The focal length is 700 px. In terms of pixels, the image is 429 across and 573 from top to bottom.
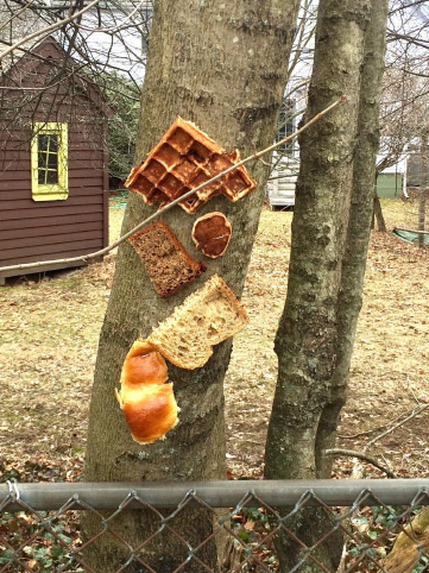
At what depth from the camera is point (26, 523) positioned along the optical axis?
4.16 meters

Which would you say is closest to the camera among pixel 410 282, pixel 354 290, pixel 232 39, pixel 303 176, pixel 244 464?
pixel 232 39

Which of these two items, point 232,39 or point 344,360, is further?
point 344,360

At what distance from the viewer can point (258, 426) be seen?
229 inches

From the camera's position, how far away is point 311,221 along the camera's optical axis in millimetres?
1913

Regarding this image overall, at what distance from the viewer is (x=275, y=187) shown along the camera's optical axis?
2114 cm

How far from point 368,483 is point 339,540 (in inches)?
36.3

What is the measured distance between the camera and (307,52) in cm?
961

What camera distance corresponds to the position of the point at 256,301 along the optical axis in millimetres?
11141

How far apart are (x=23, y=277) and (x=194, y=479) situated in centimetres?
1137

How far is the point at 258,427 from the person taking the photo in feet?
19.0

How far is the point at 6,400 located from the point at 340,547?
15.8 ft

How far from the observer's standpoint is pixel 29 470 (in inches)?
189

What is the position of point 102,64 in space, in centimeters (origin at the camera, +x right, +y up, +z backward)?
(-70, 138, -429)

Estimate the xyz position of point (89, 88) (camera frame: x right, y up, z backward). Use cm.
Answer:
(-85, 135, -469)

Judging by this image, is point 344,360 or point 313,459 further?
point 344,360

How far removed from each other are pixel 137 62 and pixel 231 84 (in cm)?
513

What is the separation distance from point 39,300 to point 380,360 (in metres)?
5.34

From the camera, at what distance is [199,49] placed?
1.29 m

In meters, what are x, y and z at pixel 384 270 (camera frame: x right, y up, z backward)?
(3.26, 0.32, -13.56)

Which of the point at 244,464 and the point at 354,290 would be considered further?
the point at 244,464

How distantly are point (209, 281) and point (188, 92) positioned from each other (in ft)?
1.18

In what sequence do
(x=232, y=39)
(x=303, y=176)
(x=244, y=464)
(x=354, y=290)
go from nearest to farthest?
1. (x=232, y=39)
2. (x=303, y=176)
3. (x=354, y=290)
4. (x=244, y=464)
